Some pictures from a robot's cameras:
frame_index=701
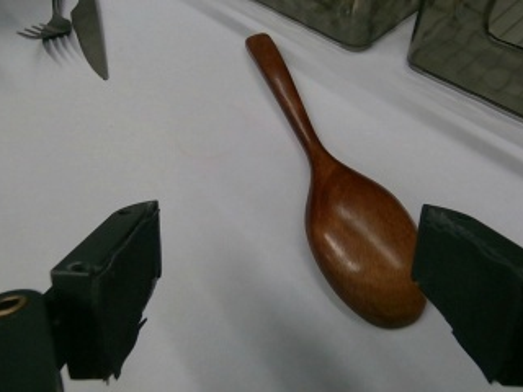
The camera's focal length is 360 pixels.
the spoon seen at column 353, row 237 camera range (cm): 13.3
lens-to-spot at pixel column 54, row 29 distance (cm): 25.9
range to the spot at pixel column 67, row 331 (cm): 6.2
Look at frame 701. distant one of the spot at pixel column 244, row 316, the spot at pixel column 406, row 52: spot at pixel column 406, row 52
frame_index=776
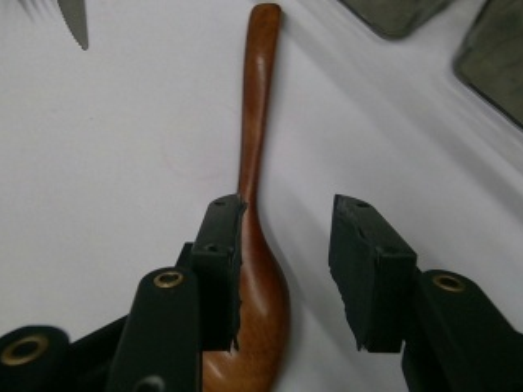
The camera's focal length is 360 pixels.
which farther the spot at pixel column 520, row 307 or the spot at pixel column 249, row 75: spot at pixel column 249, row 75
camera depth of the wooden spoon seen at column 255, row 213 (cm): 14.8
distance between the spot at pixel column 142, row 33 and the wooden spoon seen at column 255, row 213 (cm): 11.7
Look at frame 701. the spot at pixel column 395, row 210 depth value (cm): 13.8
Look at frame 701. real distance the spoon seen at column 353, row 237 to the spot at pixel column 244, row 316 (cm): 5.1
